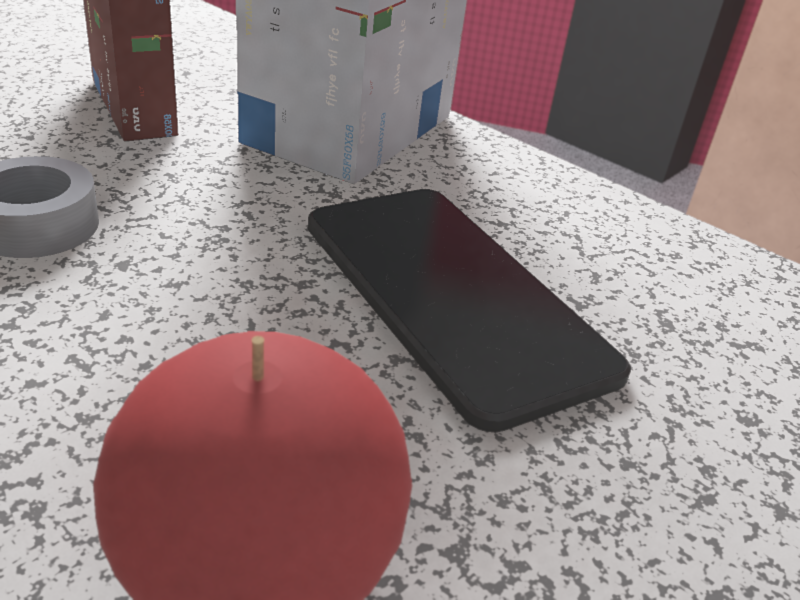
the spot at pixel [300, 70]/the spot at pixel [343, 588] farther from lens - The spot at pixel [300, 70].
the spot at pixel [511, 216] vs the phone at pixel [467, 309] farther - The spot at pixel [511, 216].
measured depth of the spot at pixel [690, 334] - 12 inches.
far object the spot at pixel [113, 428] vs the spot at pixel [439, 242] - The spot at pixel [439, 242].
